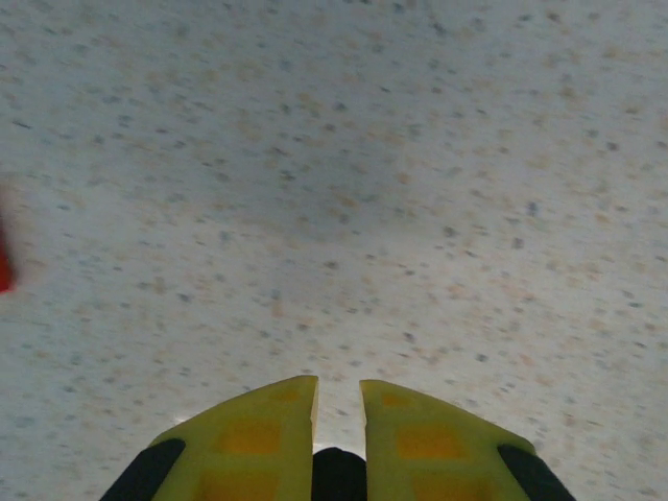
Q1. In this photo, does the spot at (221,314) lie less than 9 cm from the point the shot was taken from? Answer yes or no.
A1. No.

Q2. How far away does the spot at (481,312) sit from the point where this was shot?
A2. 13.4 cm.

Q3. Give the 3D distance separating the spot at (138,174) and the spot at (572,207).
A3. 13.9 cm.

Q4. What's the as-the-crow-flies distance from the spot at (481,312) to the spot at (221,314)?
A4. 8.7 cm.

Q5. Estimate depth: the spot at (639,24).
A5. 11.8 cm.

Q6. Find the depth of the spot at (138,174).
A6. 13.1 cm.

